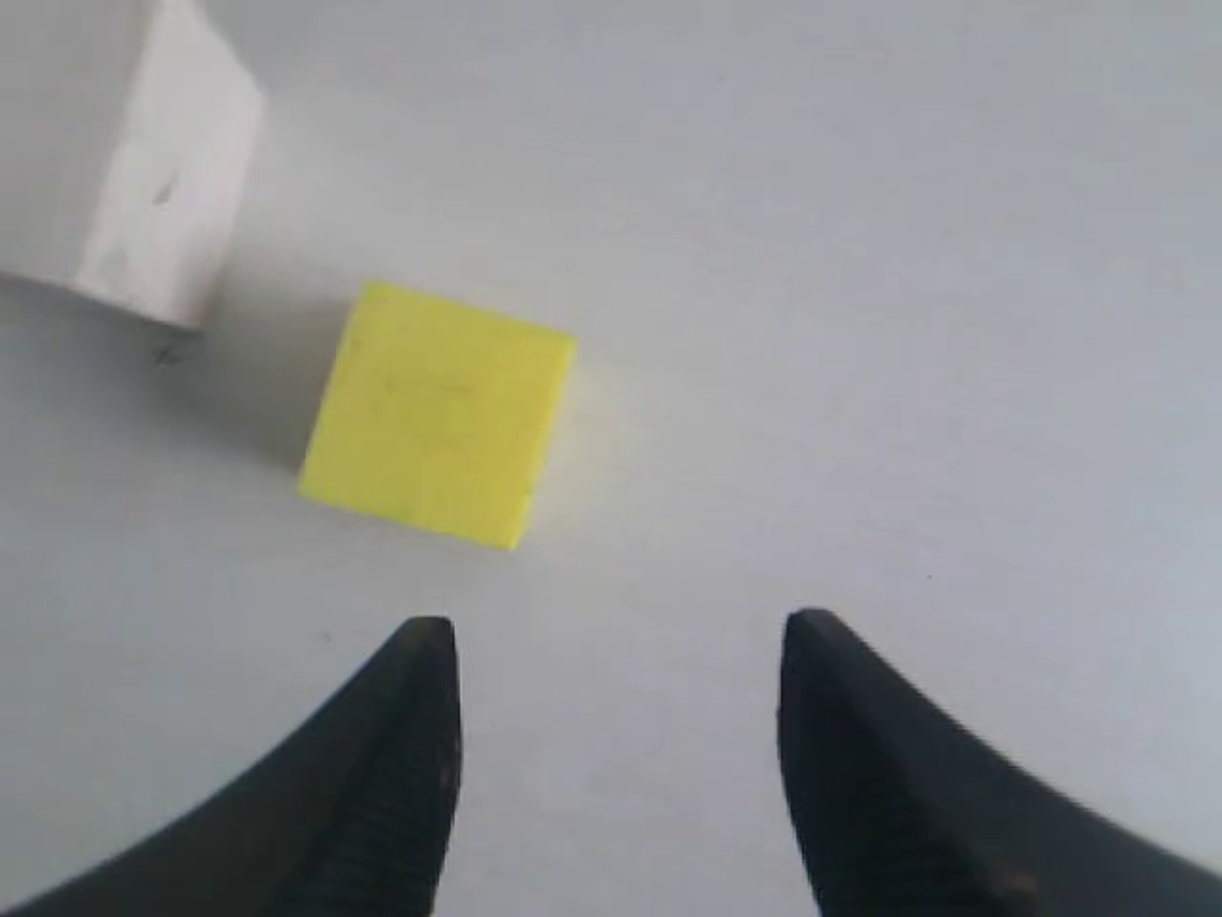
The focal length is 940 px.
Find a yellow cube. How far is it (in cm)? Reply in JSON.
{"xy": [443, 390], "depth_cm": 25.1}
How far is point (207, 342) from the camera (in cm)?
31.0
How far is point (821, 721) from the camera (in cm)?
9.9
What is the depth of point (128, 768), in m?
0.30
